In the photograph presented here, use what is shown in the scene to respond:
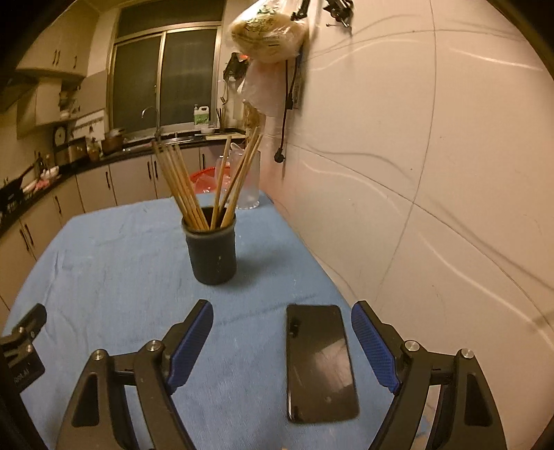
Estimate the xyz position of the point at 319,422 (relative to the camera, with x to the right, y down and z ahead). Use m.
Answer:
(0.040, 0.179, 0.157)

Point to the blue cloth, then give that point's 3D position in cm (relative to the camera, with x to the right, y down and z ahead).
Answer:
(114,270), at (-31.0, 4.9, 31.0)

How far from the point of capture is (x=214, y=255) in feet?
0.942

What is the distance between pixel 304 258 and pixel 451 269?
0.843 ft

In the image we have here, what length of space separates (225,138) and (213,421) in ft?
4.835

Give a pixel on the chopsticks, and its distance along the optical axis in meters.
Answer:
(186, 191), 0.289 meters

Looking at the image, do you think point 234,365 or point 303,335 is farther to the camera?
point 303,335

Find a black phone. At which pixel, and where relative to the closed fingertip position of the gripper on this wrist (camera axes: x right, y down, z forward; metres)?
(320, 362), offset (0.045, 0.098, 0.086)

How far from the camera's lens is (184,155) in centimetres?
130.1

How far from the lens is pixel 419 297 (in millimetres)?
279

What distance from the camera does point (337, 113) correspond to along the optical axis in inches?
15.98

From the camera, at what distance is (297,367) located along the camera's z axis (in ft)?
0.689

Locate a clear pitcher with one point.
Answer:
[248, 183]

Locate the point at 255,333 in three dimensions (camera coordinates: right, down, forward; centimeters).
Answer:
(-3.1, 11.3, 25.2)

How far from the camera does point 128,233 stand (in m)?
0.414

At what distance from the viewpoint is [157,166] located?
4.160 feet

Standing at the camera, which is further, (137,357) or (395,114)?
(395,114)

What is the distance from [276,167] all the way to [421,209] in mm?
674

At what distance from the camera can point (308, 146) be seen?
1.846ft

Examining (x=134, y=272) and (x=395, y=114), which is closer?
(x=395, y=114)

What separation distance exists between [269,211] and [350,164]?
0.782 ft

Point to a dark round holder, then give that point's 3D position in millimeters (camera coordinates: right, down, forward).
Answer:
(212, 254), at (-93, 14, 285)
